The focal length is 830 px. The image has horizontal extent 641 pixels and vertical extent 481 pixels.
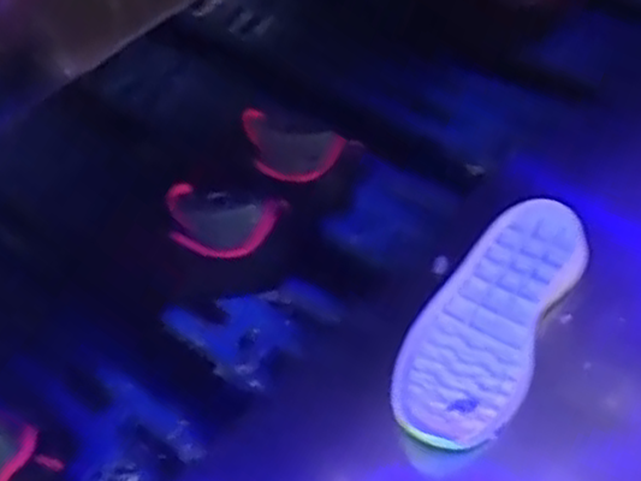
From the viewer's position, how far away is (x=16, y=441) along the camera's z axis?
0.522m

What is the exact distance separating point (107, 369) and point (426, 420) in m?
0.263

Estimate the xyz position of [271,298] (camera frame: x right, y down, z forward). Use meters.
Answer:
(-0.039, 0.046, 0.655)

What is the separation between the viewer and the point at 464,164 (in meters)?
0.742

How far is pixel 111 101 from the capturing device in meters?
0.881

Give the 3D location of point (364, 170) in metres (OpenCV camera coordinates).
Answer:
(0.040, -0.062, 0.730)

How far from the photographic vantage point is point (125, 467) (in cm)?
56.6

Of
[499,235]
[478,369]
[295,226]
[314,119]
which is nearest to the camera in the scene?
[478,369]

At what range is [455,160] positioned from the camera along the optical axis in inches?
29.54

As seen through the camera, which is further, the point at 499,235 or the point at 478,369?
the point at 499,235

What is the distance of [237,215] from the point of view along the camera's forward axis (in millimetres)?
615

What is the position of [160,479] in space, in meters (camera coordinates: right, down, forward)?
(-0.107, 0.161, 0.558)

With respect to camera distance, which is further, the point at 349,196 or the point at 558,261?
the point at 349,196

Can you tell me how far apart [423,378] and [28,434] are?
0.829 feet

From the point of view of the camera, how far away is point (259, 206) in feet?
2.017

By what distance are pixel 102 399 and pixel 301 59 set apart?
1.388 ft

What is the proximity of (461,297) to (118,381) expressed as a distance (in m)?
0.264

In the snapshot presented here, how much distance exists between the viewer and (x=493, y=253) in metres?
0.590

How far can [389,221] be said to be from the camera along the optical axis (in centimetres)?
69.0

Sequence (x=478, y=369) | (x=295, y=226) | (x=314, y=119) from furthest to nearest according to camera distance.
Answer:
(x=314, y=119) → (x=295, y=226) → (x=478, y=369)

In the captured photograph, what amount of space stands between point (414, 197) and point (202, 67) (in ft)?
0.955

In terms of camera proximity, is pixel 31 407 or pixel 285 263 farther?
pixel 285 263

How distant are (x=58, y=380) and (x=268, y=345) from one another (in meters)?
0.162
